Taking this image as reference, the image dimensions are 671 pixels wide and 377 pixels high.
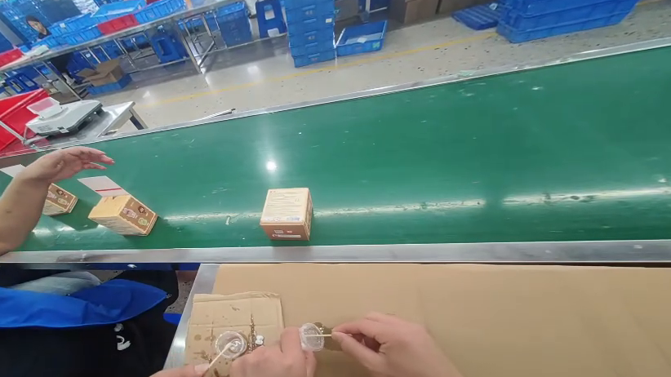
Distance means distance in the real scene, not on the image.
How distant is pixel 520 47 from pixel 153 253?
3122mm

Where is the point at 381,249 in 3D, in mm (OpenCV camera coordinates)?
(70, 127, 433)

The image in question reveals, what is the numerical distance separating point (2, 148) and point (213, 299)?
1616 millimetres

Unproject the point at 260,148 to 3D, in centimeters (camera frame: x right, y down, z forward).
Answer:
(-18.5, -13.5, 66.6)

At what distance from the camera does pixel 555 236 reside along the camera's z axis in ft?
1.58

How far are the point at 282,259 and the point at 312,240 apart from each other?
7.1 centimetres

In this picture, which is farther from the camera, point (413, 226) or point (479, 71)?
point (479, 71)

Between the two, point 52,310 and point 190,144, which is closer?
point 52,310

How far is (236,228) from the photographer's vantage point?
1.562ft

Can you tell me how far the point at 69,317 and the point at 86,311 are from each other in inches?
1.54

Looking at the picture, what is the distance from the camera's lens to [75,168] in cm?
39.7

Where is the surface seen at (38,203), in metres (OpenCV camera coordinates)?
(-0.579, 0.026, 0.374)

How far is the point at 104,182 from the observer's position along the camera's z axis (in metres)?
0.41

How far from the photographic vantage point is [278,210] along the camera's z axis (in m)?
0.42

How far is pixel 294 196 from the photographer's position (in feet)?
1.48

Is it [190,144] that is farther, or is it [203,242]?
[190,144]

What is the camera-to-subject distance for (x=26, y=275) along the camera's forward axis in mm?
549

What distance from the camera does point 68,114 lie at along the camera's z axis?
2.985ft

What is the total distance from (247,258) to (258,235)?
0.06m

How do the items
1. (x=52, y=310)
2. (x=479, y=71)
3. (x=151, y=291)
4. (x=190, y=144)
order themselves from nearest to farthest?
(x=52, y=310) → (x=151, y=291) → (x=190, y=144) → (x=479, y=71)

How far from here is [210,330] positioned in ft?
1.00

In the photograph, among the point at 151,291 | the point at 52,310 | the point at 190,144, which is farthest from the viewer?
the point at 190,144

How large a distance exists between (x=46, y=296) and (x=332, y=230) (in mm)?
598
